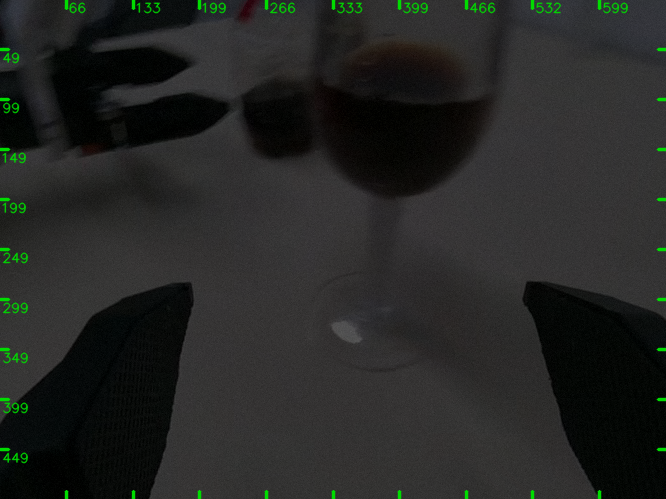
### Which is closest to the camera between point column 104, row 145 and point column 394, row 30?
point column 394, row 30

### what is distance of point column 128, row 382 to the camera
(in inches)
2.7 inches

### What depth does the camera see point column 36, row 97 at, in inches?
10.8 inches

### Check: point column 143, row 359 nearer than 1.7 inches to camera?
no

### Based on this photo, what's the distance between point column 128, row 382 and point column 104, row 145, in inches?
11.2 inches

